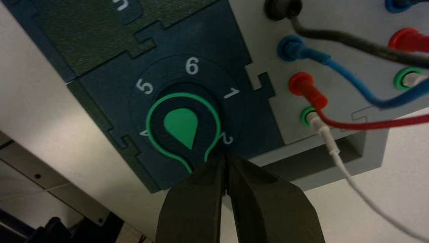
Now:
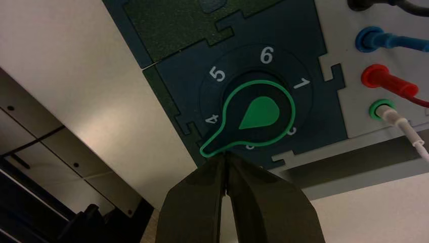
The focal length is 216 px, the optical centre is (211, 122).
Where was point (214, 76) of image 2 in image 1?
[142, 88]
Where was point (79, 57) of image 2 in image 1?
[17, 66]
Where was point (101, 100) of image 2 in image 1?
[48, 111]
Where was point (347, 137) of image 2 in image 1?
[284, 144]
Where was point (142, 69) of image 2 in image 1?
[67, 83]
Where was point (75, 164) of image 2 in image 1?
[36, 176]
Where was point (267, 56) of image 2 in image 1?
[192, 67]
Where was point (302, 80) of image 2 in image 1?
[232, 90]
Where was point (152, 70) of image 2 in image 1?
[76, 84]
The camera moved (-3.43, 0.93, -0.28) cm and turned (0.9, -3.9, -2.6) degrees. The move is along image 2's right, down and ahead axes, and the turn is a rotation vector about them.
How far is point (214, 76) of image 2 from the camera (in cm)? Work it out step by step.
Match in image 1: (142, 88)
Lens distortion: small
Without the rotation = (142, 88) rotated by (-0.9, 3.9, 2.6) degrees = (160, 89)
Parallax in x = 160 - 214 = -54 px
Pixels from centre = 160 - 211 = -51 px
Depth = (focal length · move right - pixels from centre · move ahead) / parallax = (216 · (-3.43) - (-51) · (-0.28)) / (-54) = (-740.88 - 14.28) / (-54) = -755.16 / (-54) = 14.0 cm
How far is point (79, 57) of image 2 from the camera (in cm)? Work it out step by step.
Match in image 1: (17, 66)
Lens distortion: small
Without the rotation = (17, 66) rotated by (-0.9, 3.9, 2.6) degrees = (45, 65)
Parallax in x = 45 - 79 = -34 px
Pixels from centre = 45 - 211 = -166 px
Depth = (focal length · move right - pixels from centre · move ahead) / parallax = (216 · (-3.43) - (-166) · (-0.28)) / (-34) = (-740.88 - 46.48) / (-34) = -787.36 / (-34) = 23.2 cm
